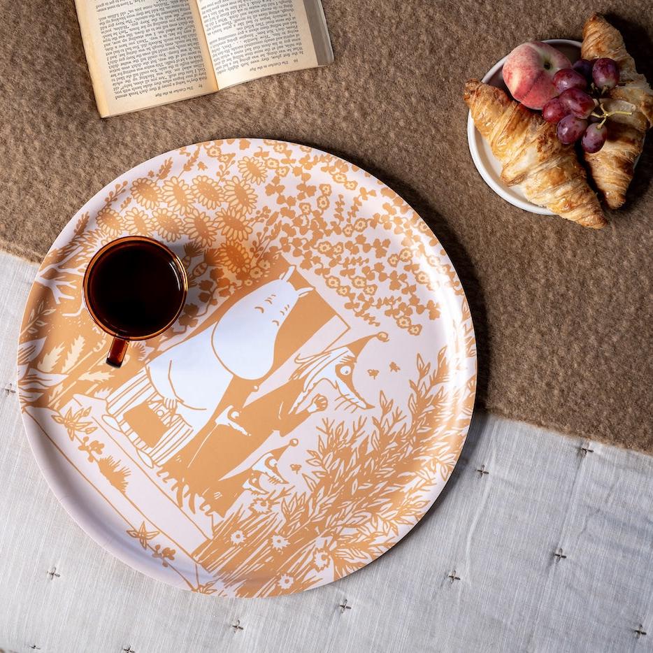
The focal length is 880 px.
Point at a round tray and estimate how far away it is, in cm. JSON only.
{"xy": [252, 372], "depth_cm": 78.6}
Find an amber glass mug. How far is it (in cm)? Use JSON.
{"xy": [134, 291], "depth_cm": 76.3}
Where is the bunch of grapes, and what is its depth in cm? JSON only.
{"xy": [582, 102], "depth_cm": 72.4}
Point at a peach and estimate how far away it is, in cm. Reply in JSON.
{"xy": [533, 73], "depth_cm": 75.1}
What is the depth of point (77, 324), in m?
0.784
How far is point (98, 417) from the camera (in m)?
0.783
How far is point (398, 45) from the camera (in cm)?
81.8
